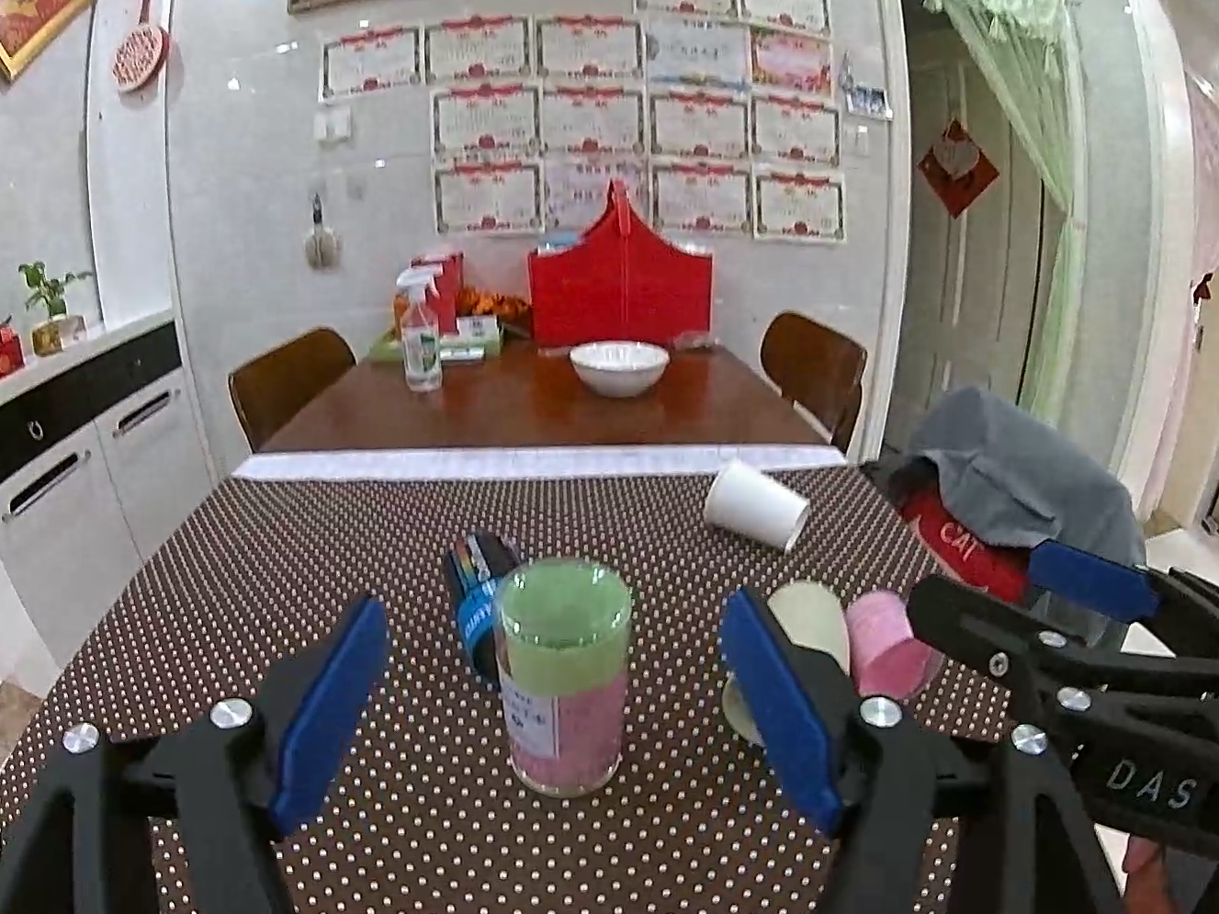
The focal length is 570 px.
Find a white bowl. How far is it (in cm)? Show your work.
Location: (615, 370)
Edges: (575, 369), (664, 369)
Size in pixels = 664 - 575 = 89 px
Physical size ≈ 14.6 cm
Distance = focal length × physical size / size in pixels = 570 × 14.6 / 89 = 93.5 cm
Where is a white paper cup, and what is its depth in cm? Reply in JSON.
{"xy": [748, 502], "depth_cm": 50.2}
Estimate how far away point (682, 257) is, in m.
1.187
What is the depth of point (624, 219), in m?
1.147
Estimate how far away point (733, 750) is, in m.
0.309
